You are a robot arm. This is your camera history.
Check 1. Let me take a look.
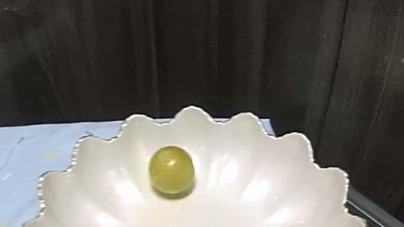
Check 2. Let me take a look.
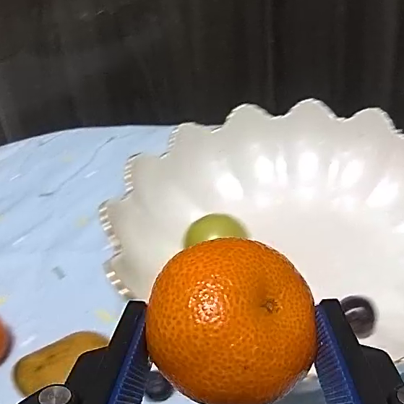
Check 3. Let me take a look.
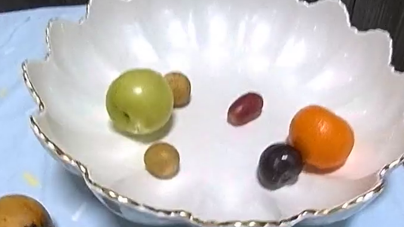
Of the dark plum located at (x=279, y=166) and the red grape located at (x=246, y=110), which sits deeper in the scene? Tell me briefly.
The red grape, by depth.
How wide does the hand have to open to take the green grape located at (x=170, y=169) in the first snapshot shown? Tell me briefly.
roughly 47mm
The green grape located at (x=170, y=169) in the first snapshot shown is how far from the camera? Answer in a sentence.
I'd say 366mm.
